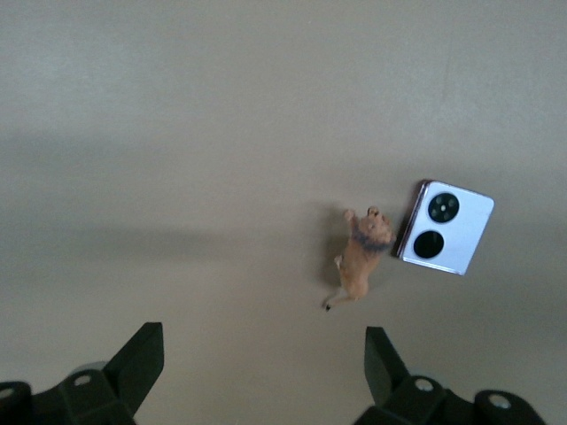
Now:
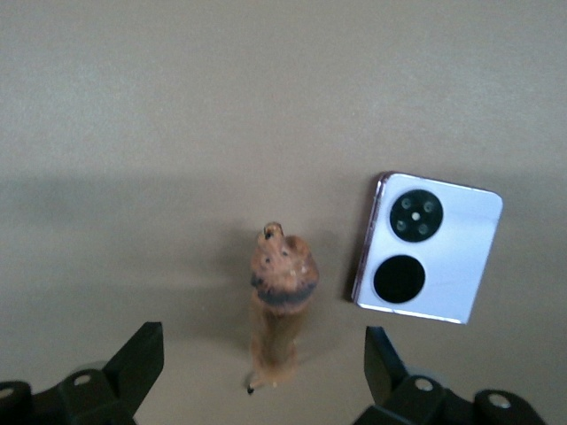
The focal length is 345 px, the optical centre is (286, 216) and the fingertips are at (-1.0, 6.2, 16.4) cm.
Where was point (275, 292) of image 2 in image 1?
[378, 244]
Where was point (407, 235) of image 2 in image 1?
[437, 218]
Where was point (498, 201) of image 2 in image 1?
[491, 203]
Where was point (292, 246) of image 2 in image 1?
[384, 220]
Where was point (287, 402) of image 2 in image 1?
[348, 318]
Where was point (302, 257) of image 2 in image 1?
[388, 226]
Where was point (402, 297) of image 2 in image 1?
[429, 255]
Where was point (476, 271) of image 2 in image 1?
[473, 243]
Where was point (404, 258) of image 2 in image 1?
[433, 232]
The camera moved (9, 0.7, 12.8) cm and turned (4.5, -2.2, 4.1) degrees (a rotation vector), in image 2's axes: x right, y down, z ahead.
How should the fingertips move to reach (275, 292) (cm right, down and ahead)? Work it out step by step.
Same point in image 1: (378, 244)
Lens distortion: small
With the camera's turn undone = (378, 244) rotated by (-4.5, 2.2, -4.1) degrees = (396, 265)
Parallax in x = 396 - 275 = 121 px
Pixels from centre = 396 - 286 = 110 px
Depth = (focal length * move right - pixels from centre * move ahead) / parallax = (345 * 9 - 110 * 12.8) / 121 = (3105 - 1408) / 121 = 1697 / 121 = 14.0 cm
Right of the camera = (x - centre x) * depth / focal length = (275 - 286) * 14.0 / 345 = -0.4 cm
Down from the camera = (y - centre y) * depth / focal length = (292 - 216) * 14.0 / 345 = 3.1 cm
From the fingertips = (right, down, depth) - fingertips = (-0.4, 3.1, 14.0) - (-1.0, 6.2, 16.4) = (0.6, -3.1, -2.4) cm
Between the fingers? no
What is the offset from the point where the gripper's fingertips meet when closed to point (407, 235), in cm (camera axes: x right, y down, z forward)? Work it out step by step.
Same point in image 1: (437, 218)
Lens distortion: small
With the camera's turn undone = (437, 218) rotated by (-4.5, 2.2, -4.1) degrees = (454, 234)
Parallax in x = 454 - 407 = 47 px
Pixels from centre = 454 - 286 = 168 px
Depth = (focal length * move right - pixels from centre * move ahead) / parallax = (345 * 9 - 168 * 12.8) / 47 = (3105 - 2150.4) / 47 = 954.6 / 47 = 20.3 cm
Right of the camera = (x - centre x) * depth / focal length = (407 - 286) * 20.3 / 345 = 7.1 cm
Down from the camera = (y - centre y) * depth / focal length = (235 - 216) * 20.3 / 345 = 1.1 cm
From the fingertips = (right, down, depth) - fingertips = (7.1, 1.1, 20.3) - (-1.0, 6.2, 16.4) = (8.1, -5.1, 3.9) cm
Between the fingers? no
